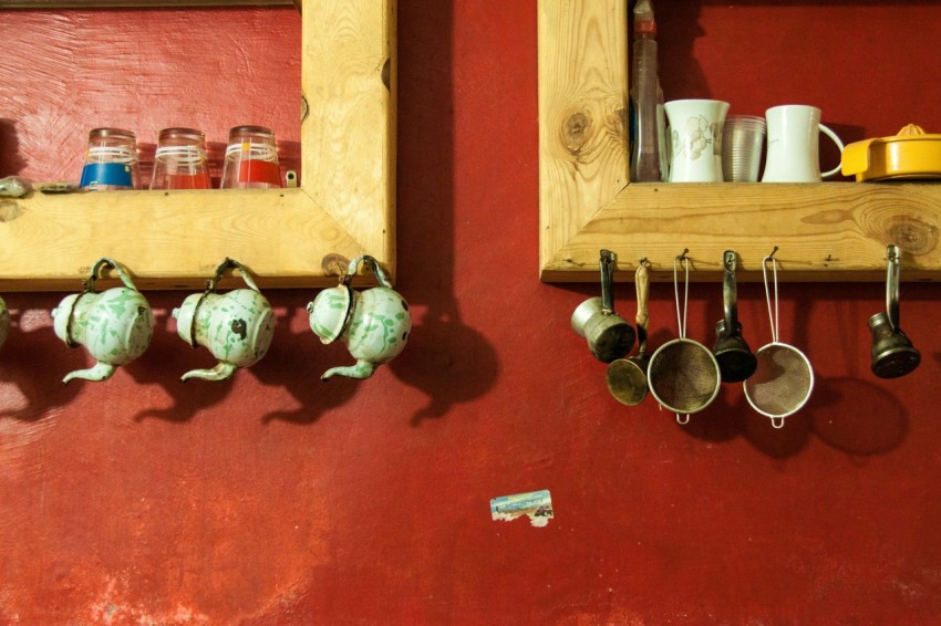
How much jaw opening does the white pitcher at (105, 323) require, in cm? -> 11.8 cm or so.
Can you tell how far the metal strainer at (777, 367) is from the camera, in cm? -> The camera is 152.7 cm from the metal strainer at (777, 367).
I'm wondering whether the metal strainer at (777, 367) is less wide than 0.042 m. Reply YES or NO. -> NO.
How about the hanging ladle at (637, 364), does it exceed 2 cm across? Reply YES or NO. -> YES.
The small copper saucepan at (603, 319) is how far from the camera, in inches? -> 58.4 in from the camera.
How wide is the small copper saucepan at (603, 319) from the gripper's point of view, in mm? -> 60 mm, roughly.
